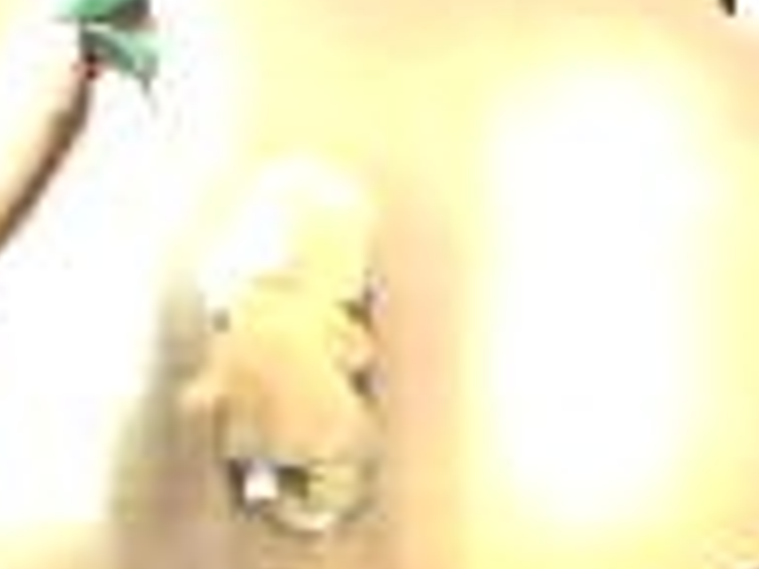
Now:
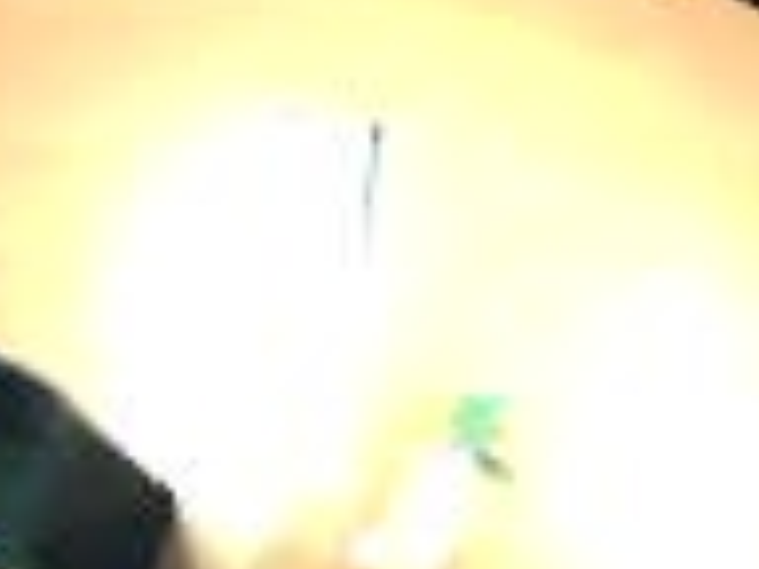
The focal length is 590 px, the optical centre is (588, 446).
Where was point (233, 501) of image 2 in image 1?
out of view
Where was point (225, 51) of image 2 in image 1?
out of view
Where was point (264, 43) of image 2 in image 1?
out of view
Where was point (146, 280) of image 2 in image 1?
out of view
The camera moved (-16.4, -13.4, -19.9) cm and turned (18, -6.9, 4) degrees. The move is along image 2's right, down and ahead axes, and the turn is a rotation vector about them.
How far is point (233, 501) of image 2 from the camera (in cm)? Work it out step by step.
Same point in image 1: out of view, so can't triangulate
Estimated depth ≈ 43.4 cm
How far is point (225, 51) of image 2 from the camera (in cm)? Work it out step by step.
Same point in image 1: out of view, so can't triangulate
Estimated depth ≈ 50.1 cm
